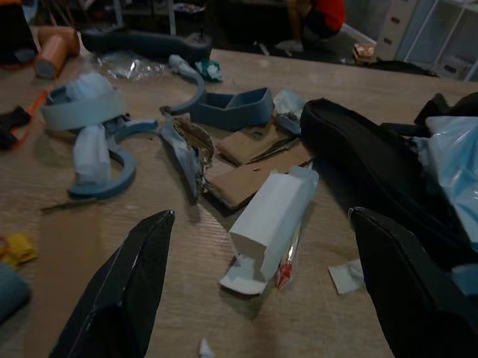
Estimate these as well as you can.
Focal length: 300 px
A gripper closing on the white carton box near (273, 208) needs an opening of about 3.9 centimeters.
